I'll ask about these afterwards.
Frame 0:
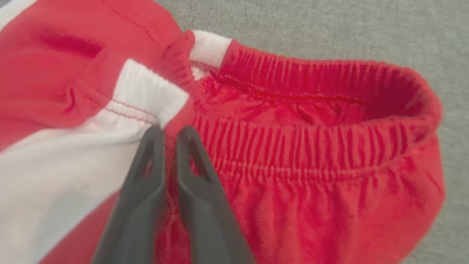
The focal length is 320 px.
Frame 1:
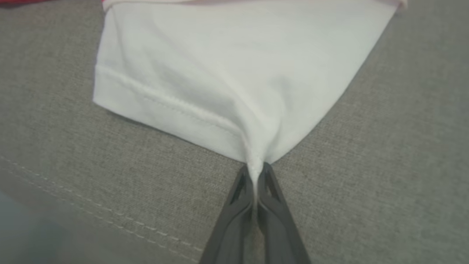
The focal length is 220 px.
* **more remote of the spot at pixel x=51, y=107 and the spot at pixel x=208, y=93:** spot at pixel x=51, y=107
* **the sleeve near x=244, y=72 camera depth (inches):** 4
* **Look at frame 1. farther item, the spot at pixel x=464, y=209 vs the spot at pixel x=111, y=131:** spot at pixel x=111, y=131
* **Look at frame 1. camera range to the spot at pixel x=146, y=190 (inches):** 4
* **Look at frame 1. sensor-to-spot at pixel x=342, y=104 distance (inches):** 4
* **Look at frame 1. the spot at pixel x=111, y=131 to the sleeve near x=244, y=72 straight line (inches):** 3
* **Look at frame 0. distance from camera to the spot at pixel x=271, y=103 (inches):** 6
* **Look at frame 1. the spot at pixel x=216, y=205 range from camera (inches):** 4
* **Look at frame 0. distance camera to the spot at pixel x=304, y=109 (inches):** 5
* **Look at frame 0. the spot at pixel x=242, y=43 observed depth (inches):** 6
